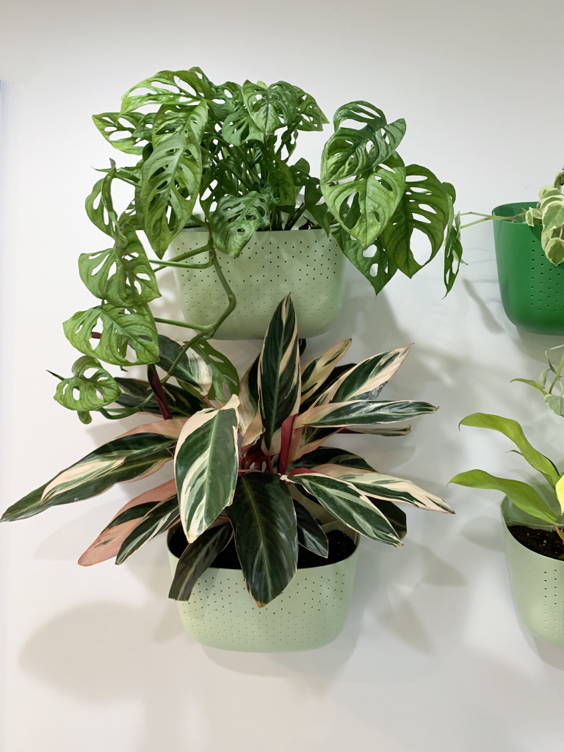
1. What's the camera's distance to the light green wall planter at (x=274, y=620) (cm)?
~100.2 centimetres
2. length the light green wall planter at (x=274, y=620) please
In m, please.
~0.215 metres
